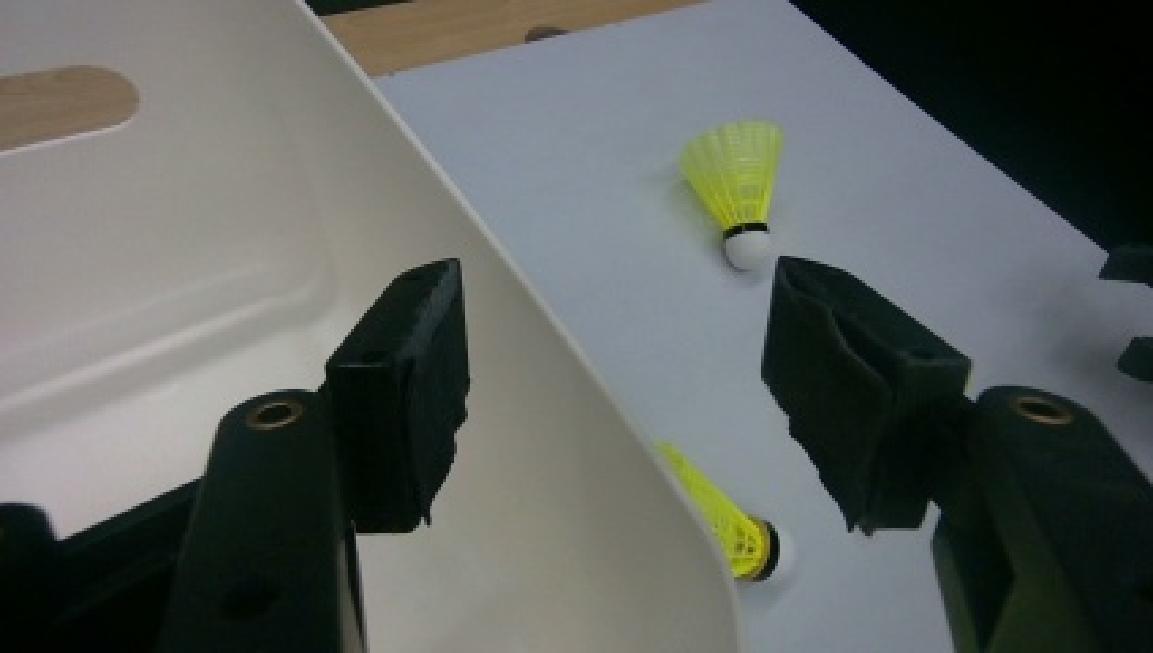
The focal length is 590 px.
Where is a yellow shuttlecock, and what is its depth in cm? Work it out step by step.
Position in the image: (730, 156)
Endpoints: (690, 187), (771, 197)
Apparent size = √((771 − 690)² + (197 − 187)²) = 82 px
True size ≈ 4.9 cm
Distance = focal length × true size / apparent size = 590 × 4.9 / 82 = 35.3 cm
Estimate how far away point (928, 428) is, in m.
0.076
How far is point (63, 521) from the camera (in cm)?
21.4
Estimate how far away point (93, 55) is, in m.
0.189
